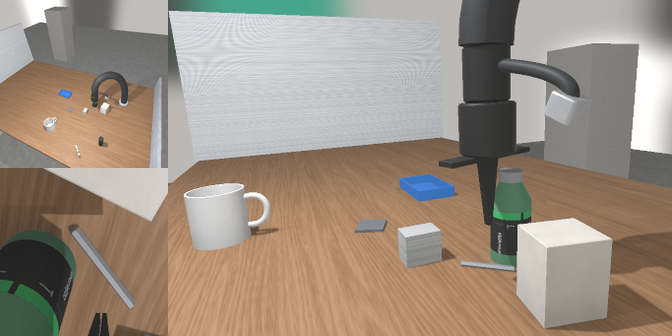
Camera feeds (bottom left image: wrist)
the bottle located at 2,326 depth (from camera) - 13.1 centimeters
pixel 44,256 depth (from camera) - 18.2 centimeters
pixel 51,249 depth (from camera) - 19.2 centimeters
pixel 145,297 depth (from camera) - 22.0 centimeters
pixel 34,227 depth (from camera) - 20.8 centimeters
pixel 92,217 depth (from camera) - 20.0 centimeters
